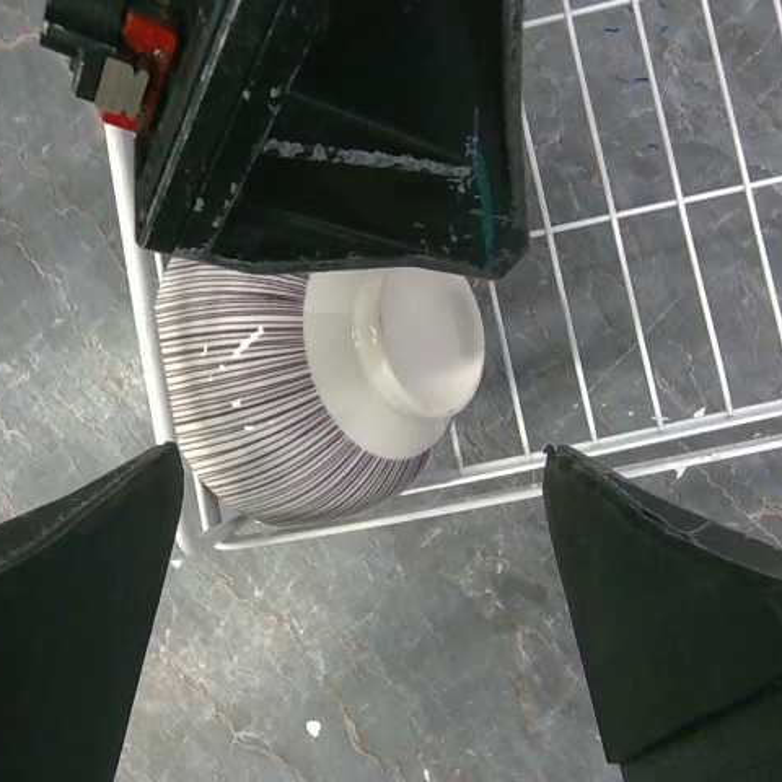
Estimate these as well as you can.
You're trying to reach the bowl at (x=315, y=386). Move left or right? left
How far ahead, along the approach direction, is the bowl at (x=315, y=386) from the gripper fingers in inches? 1.0 inches
